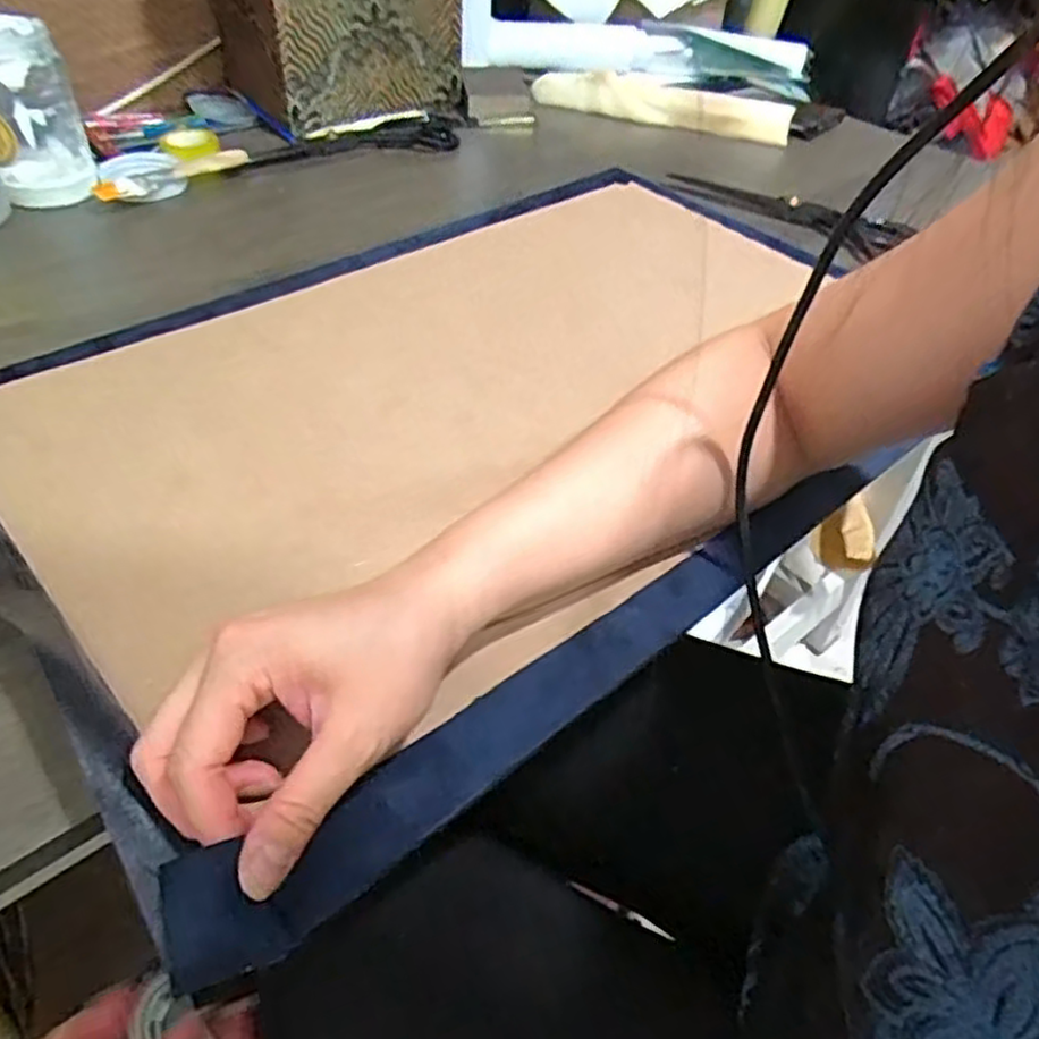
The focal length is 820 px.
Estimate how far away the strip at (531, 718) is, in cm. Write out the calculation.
Edge pixels: (159, 894), (903, 453)
True size ≈ 38.2 cm
Size in pixels = √((903 - 159)² + (894 - 453)²) = 865 px
Depth = focal length · true size / size in pixels = 820 · 38.2 / 865 = 36.2 cm
